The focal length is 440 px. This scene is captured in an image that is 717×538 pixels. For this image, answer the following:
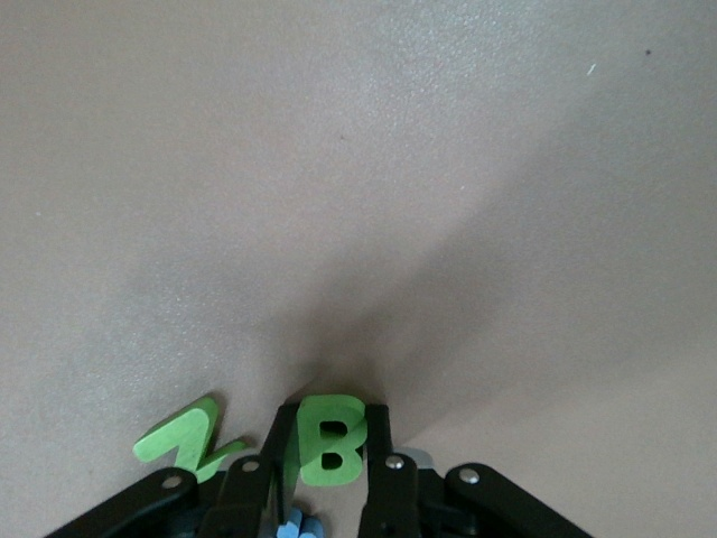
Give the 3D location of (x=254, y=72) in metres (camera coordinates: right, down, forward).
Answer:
(-0.034, -0.063, 0.138)

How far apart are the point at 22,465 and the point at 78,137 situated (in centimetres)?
12.5

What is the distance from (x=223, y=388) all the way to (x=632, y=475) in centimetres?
15.3

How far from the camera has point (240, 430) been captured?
15.8cm

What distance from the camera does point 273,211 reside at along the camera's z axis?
145 mm

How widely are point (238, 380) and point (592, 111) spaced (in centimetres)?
14.9

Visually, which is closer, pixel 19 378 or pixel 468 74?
pixel 468 74

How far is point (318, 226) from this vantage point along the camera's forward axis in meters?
0.145

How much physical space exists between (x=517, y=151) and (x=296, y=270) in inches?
3.25

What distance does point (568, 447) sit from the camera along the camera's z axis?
15.7 centimetres

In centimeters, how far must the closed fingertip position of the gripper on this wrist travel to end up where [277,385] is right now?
2.8

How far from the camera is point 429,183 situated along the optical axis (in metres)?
0.142

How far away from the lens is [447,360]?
15.2 centimetres

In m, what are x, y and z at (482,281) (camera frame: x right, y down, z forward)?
(0.041, 0.004, 0.147)

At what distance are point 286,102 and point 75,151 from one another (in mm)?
73

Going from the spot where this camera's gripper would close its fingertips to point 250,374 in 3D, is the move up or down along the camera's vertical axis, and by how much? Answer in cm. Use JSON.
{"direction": "up", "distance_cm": 2.3}

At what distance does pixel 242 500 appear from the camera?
0.100 m

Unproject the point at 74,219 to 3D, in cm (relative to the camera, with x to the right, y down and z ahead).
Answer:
(-9.8, -1.8, 14.7)

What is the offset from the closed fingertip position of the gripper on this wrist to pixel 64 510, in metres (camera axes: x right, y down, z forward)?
(-0.104, 0.033, 0.002)

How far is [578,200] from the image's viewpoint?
0.142 metres

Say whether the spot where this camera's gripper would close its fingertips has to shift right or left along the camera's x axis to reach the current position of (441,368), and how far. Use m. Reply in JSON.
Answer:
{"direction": "right", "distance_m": 0.039}

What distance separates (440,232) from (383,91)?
4.9 cm

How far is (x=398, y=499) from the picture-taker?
0.096 m
